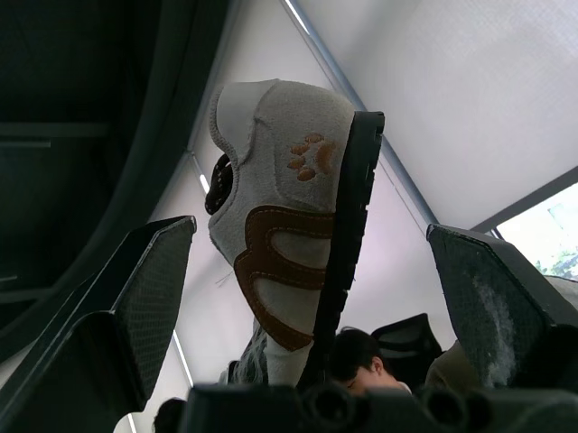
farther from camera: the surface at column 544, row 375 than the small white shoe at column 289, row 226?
no
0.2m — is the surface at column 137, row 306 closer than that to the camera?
yes
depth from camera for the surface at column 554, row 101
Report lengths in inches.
I'd say 30.7in.
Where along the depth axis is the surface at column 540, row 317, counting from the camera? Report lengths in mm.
62mm from the camera.
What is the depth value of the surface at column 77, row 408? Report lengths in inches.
Its depth is about 2.4in.
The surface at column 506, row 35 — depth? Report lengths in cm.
About 81.8cm from the camera.
